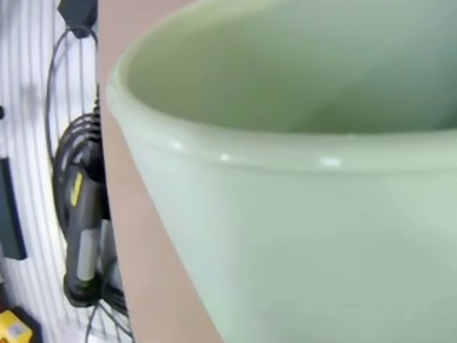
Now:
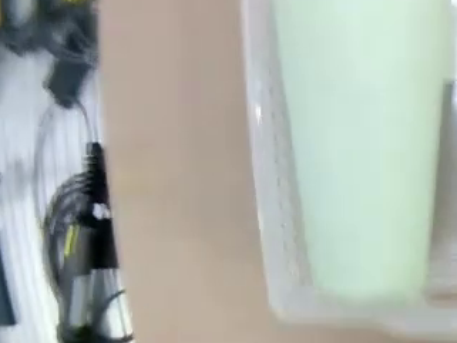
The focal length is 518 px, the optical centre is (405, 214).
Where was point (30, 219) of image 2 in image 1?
[41, 150]
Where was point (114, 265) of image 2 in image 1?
hidden
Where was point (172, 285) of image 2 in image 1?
[176, 295]
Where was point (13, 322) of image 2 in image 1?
[24, 255]
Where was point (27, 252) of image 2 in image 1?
[39, 186]
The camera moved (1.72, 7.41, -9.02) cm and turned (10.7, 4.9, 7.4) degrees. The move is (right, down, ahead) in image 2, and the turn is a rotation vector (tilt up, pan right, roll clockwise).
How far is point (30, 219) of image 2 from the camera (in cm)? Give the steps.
In image 1: (41, 150)
Lens distortion: too large to triangulate
Estimated depth ~ 59.0 cm
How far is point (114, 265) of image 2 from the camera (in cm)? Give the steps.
In image 1: hidden, so can't triangulate
Estimated depth ~ 55.6 cm
